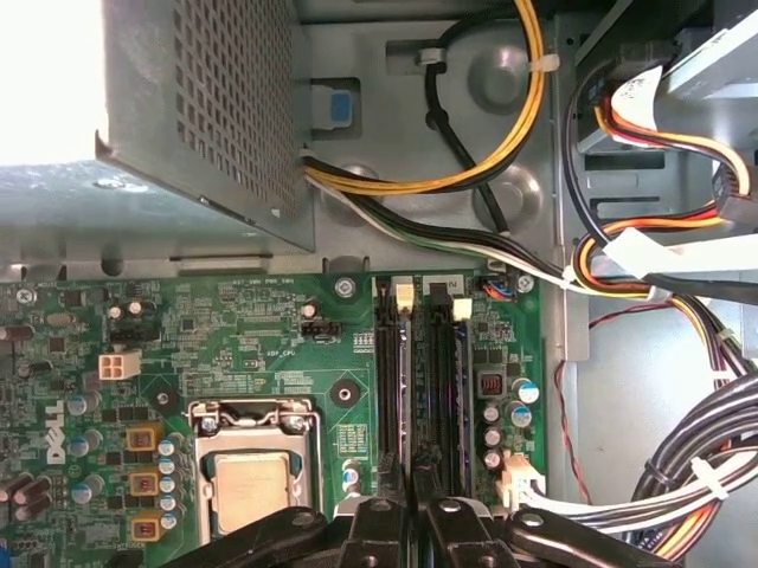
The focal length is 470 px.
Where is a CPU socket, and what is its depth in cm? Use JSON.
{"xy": [252, 472], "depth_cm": 18.6}
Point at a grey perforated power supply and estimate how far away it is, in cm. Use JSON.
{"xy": [201, 120], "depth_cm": 7.8}
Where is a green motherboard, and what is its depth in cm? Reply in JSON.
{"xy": [237, 344], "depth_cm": 19.2}
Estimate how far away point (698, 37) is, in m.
0.12
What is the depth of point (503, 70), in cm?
19.9
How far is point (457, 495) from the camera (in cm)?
17.1
